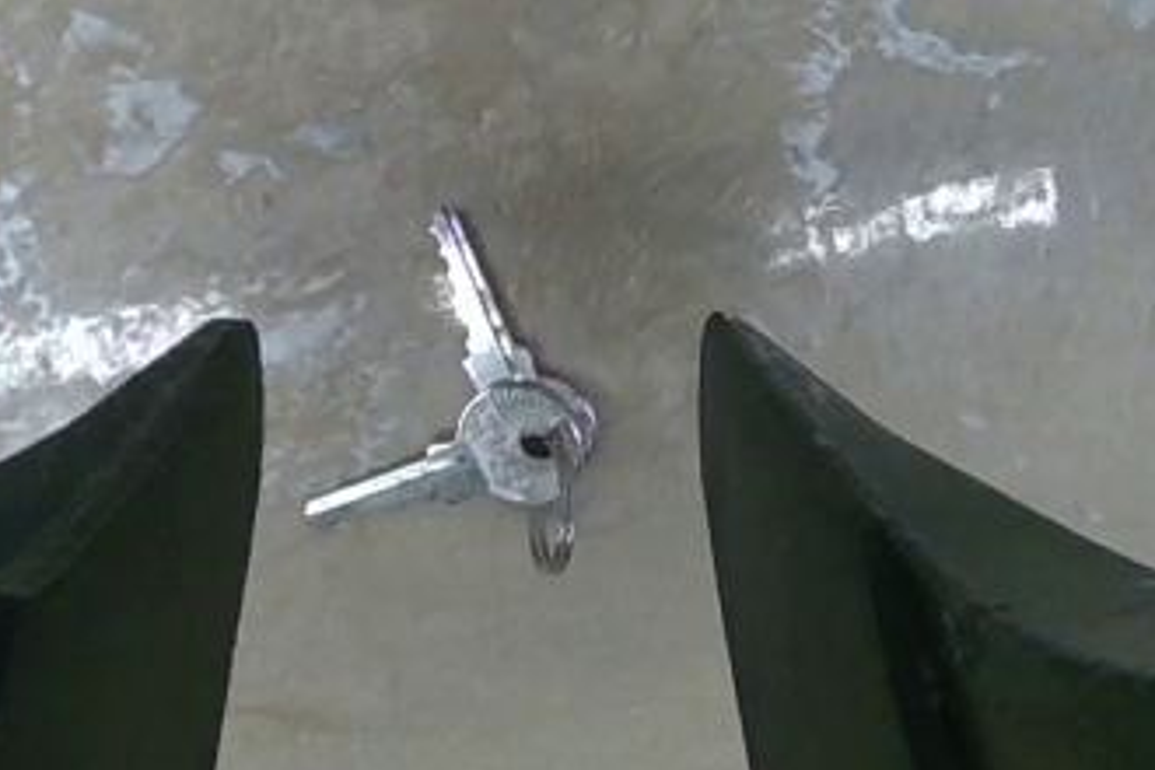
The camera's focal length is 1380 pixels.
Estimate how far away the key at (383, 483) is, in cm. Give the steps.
Actual size: about 2.6 cm
Edge pixels: (312, 497), (474, 466)
Apparent size = sqrt((474 - 312)^2 + (497 - 466)^2) = 165 px
Distance from the camera = focal length * actual size / apparent size = 1380 * 2.6 / 165 = 21.7 cm
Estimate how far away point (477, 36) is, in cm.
19.3
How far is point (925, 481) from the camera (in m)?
0.097
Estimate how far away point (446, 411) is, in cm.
20.8
